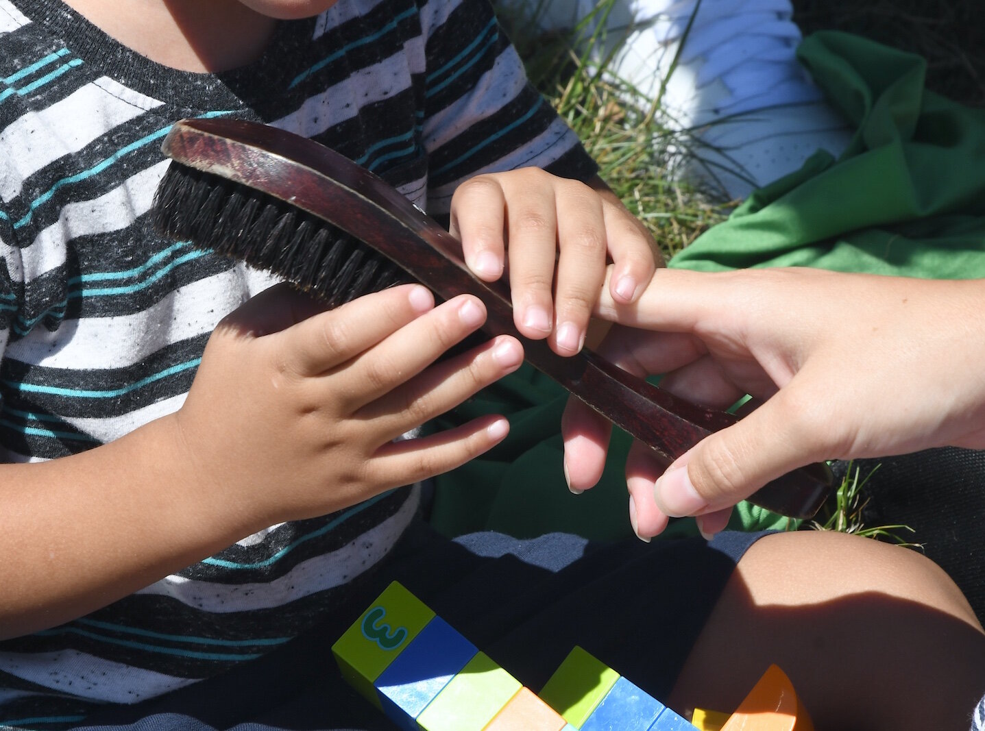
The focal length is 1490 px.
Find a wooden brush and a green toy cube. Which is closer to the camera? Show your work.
Wooden brush: at (390, 247), depth: about 43.4 cm
Green toy cube: at (379, 638), depth: about 50.9 cm
Depths: 43.4 < 50.9
Closer: wooden brush
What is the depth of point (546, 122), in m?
0.59
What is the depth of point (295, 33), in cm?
51.6
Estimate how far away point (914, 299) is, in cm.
45.8
